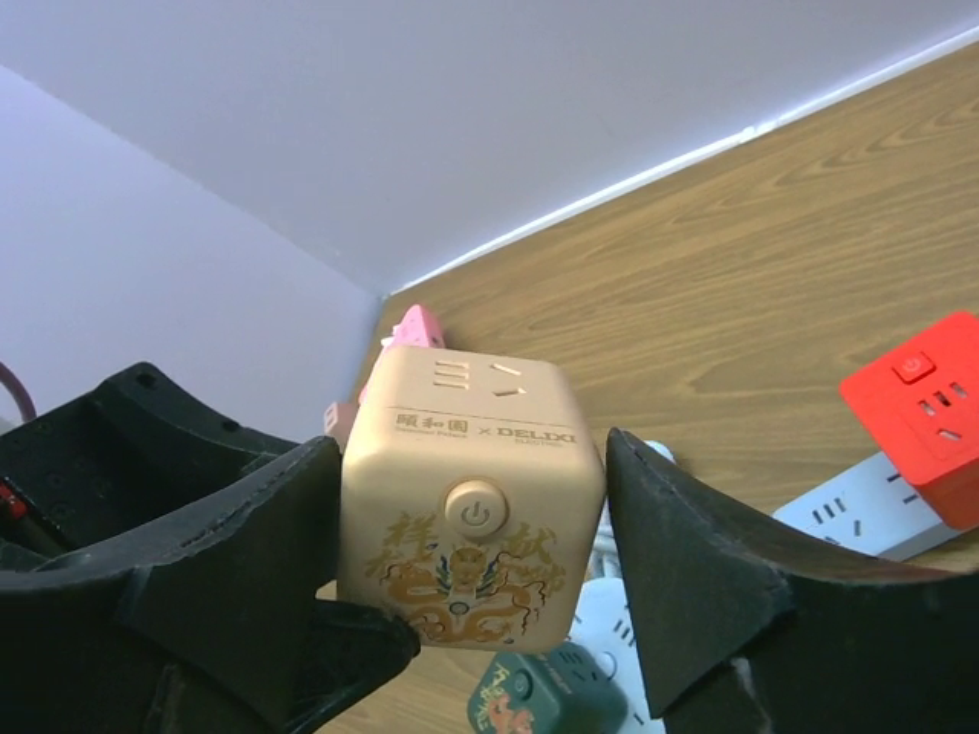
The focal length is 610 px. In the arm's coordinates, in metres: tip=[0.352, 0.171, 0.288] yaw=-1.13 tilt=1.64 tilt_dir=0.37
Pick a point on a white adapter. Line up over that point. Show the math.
White adapter: at (865, 511)
Spot straight below the gripper: (471, 449)
Error right in the picture ≈ 0.037 m
Error up in the picture ≈ 0.070 m (measured parallel to the ground, though from here the point appears below the landing spot)
Picture right, in the arm's axes = (cos(yaw), sin(yaw)) = (cos(-1.13), sin(-1.13)) = (0.427, -0.904)
Picture up, in the arm's axes = (-sin(yaw), cos(yaw)) = (0.904, 0.427)
Move = error right × picture right + error up × picture up = 0.037 × (0.427, -0.904) + 0.070 × (0.904, 0.427) = (0.079, -0.004) m
Target = tip + move = (0.352, 0.171) + (0.079, -0.004) = (0.431, 0.167) m
Length of the move = √(0.079² + (-0.004)²) = 0.079 m
Lined up before moving (within 0.02 m)? 0.079 ≥ 0.02, so no
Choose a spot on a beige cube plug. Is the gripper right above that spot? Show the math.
Beige cube plug: at (474, 496)
Spot straight below the gripper: (471, 449)
Error right in the picture ≈ 0.013 m
Error up in the picture ≈ -0.025 m
Picture right, in the arm's axes = (cos(yaw), sin(yaw)) = (cos(-1.13), sin(-1.13)) = (0.427, -0.904)
Picture up, in the arm's axes = (-sin(yaw), cos(yaw)) = (0.904, 0.427)
Move = error right × picture right + error up × picture up = 0.013 × (0.427, -0.904) + (-0.025) × (0.904, 0.427) = (-0.017, -0.022) m
Target = tip + move = (0.352, 0.171) + (-0.017, -0.022) = (0.335, 0.149) m
Length of the move = √((-0.017)² + (-0.022)²) = 0.028 m
Lined up (within 0.02 m)? 0.028 ≥ 0.02, so no
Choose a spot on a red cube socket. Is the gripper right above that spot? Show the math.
Red cube socket: at (915, 396)
Spot straight below the gripper: (471, 449)
Error right in the picture ≈ 0.085 m
Error up in the picture ≈ 0.076 m
Picture right, in the arm's axes = (cos(yaw), sin(yaw)) = (cos(-1.13), sin(-1.13)) = (0.427, -0.904)
Picture up, in the arm's axes = (-sin(yaw), cos(yaw)) = (0.904, 0.427)
Move = error right × picture right + error up × picture up = 0.085 × (0.427, -0.904) + 0.076 × (0.904, 0.427) = (0.105, -0.044) m
Target = tip + move = (0.352, 0.171) + (0.105, -0.044) = (0.457, 0.127) m
Length of the move = √(0.105² + (-0.044)²) = 0.114 m
Lined up (within 0.02 m)? 0.114 ≥ 0.02, so no
